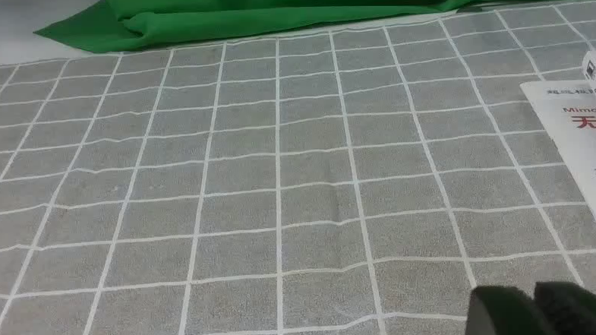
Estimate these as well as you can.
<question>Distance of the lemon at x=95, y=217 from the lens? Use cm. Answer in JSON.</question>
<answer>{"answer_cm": null}</answer>
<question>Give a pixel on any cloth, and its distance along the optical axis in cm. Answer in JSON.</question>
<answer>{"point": [158, 222], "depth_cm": 40.5}</answer>
